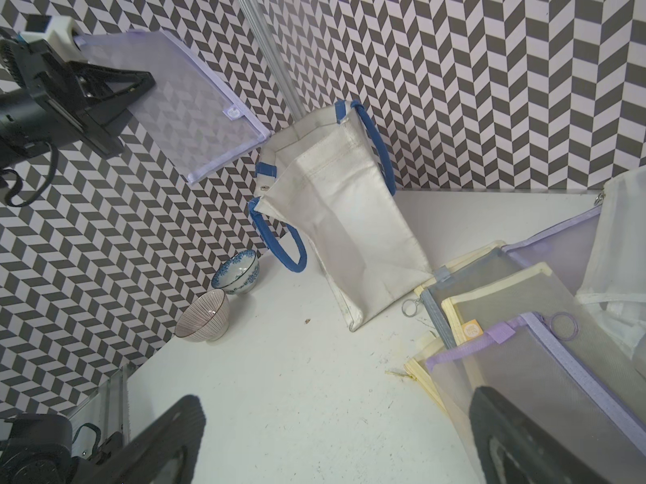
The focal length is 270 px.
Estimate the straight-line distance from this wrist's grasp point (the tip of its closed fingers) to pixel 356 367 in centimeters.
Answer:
27.6

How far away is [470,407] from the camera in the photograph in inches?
3.22

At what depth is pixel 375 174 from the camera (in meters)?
0.323

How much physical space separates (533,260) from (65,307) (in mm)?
809

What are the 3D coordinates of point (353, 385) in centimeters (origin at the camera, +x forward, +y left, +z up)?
(33.0, -3.8, -16.7)

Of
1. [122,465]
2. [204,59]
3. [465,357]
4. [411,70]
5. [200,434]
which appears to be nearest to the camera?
[122,465]

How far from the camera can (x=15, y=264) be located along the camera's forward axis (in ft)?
1.572

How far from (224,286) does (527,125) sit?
591mm

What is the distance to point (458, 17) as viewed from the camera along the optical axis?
40.5 centimetres

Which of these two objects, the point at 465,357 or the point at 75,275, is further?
the point at 75,275

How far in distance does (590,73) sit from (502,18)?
0.414ft

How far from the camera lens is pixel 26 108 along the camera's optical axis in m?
0.278

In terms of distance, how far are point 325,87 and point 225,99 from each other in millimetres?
378

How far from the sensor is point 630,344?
0.224 metres

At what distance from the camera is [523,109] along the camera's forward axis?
1.349 ft

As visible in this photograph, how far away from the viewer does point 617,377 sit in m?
0.213

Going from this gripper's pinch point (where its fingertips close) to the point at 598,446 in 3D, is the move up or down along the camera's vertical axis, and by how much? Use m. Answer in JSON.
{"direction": "down", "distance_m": 0.086}

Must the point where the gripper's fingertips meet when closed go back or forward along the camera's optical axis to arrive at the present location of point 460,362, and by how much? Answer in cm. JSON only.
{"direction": "forward", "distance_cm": 18.1}

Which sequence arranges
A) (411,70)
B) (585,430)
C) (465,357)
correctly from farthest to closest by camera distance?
(411,70) → (465,357) → (585,430)

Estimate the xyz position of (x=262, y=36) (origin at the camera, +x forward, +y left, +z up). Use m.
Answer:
(0.677, 0.148, 0.466)

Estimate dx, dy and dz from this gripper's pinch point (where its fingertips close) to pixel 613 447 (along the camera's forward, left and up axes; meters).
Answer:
(0.095, -0.208, -0.083)

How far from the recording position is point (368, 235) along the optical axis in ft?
1.185

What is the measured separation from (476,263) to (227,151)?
339 mm

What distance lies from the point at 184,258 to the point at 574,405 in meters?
0.696

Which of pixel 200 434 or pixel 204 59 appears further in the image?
pixel 204 59

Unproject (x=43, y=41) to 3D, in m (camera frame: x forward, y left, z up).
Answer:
(0.280, 0.283, 0.189)

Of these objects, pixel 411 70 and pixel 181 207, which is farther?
pixel 181 207
